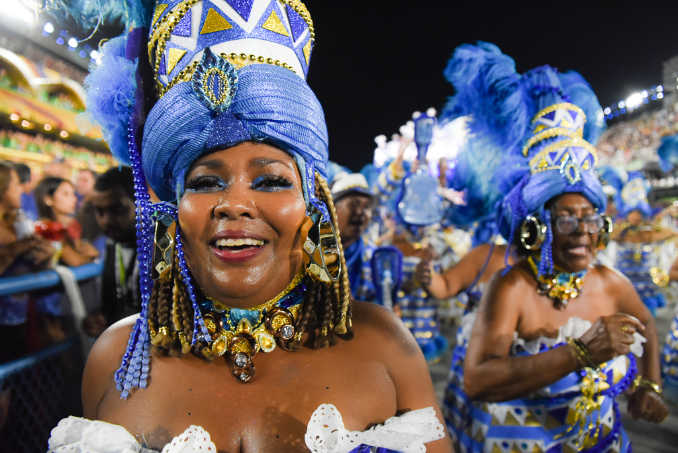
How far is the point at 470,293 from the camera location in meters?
3.46

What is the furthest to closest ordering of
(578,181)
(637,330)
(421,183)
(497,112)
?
(421,183), (497,112), (578,181), (637,330)

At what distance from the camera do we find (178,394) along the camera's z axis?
3.70 ft

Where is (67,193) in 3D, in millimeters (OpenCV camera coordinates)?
(-2968, -366, 3928)

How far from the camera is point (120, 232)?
268cm

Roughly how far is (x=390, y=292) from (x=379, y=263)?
1.01 ft

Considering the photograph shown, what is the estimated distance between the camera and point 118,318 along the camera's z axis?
9.09 ft

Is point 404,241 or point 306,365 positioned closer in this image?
point 306,365

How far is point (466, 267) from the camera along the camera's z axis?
3389mm

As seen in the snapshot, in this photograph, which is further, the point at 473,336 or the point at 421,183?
the point at 421,183

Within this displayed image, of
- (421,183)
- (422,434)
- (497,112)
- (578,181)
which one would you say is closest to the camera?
(422,434)

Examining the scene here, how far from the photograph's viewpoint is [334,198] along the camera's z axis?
398 centimetres

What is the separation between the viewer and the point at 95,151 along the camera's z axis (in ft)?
24.6

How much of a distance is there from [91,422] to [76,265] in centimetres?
303

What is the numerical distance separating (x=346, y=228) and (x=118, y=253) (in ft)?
6.66

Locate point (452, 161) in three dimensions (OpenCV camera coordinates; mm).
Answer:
(1025, -589, 3238)

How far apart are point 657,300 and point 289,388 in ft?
30.1

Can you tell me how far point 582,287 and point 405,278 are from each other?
2570 millimetres

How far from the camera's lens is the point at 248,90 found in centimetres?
110

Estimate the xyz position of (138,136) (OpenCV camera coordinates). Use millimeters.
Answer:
(-729, -329, 1307)

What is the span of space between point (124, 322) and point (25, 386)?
1806mm

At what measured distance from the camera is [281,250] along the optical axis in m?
1.13

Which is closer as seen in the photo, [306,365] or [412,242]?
[306,365]
